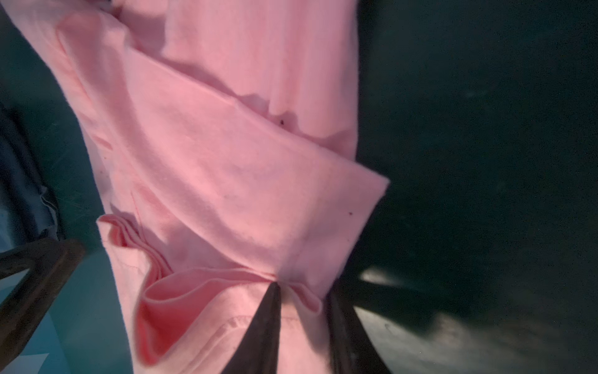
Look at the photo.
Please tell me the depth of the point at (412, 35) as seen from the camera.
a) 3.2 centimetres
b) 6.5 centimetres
b
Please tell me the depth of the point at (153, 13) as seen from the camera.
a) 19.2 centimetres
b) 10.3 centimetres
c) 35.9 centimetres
b
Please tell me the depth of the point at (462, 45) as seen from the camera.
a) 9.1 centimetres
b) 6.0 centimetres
b
